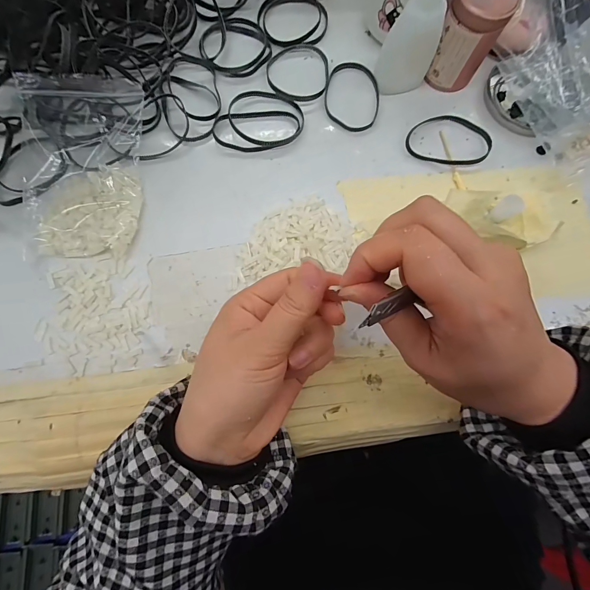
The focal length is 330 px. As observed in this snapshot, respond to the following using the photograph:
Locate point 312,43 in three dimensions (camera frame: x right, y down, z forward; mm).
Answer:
(15, -228, 299)

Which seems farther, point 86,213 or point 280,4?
point 280,4

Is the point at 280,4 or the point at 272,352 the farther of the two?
the point at 280,4

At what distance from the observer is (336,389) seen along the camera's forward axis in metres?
0.235

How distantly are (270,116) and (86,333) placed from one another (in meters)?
0.230

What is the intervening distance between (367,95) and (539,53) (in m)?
0.143

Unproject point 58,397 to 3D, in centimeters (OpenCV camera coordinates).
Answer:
(-16.7, 7.3, 22.1)

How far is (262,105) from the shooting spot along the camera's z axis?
0.281 metres

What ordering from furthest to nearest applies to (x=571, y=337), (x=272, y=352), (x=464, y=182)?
(x=464, y=182) → (x=571, y=337) → (x=272, y=352)

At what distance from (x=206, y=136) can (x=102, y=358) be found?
0.643ft

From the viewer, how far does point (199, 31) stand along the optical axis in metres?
0.298

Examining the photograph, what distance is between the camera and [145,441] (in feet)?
0.527

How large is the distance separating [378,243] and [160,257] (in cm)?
17.8

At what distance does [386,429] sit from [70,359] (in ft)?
0.765

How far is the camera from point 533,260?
26.8 cm

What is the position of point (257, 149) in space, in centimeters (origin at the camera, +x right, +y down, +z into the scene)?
(-3.2, -12.1, 27.1)

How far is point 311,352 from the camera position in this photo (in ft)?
0.614

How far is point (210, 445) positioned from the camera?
0.563 ft

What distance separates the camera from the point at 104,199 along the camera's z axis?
9.85 inches

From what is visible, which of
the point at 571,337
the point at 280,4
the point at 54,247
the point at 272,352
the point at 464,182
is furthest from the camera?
the point at 280,4

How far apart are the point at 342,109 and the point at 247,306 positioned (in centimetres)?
20.6

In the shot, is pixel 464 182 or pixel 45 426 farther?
pixel 464 182

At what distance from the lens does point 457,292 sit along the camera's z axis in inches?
5.30
